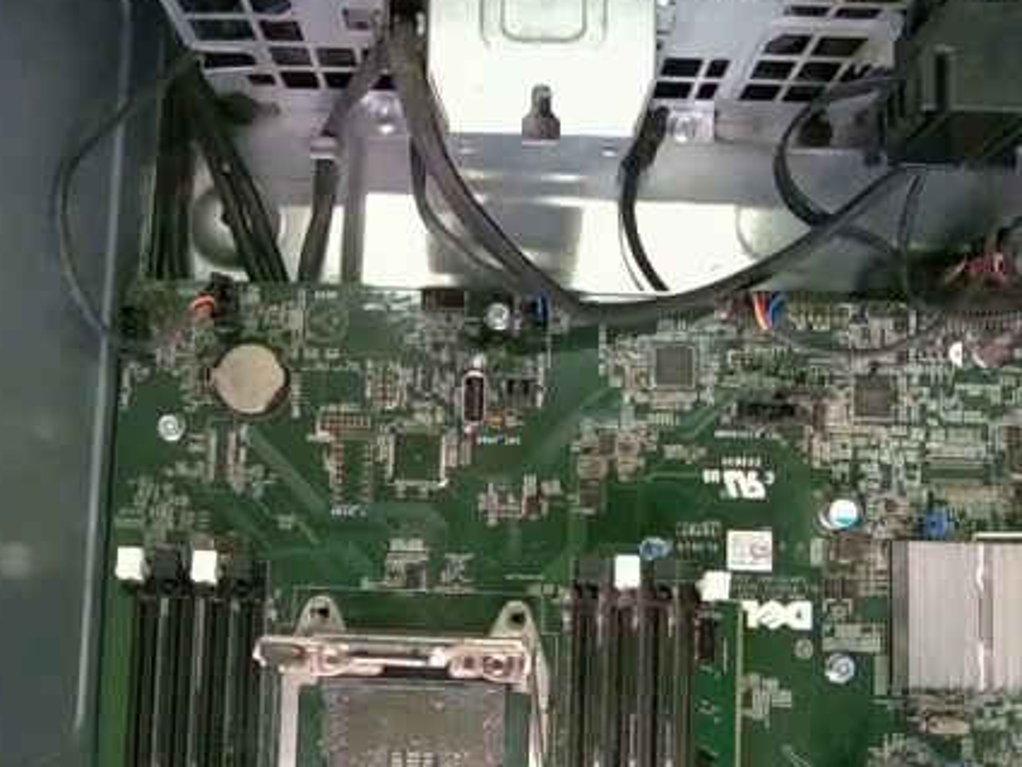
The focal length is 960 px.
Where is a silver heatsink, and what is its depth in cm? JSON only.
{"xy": [977, 604], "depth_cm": 26.2}
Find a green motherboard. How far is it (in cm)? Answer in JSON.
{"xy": [640, 530], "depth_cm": 27.4}
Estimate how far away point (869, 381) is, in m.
0.28
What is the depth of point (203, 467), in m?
0.28
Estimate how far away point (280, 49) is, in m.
0.27
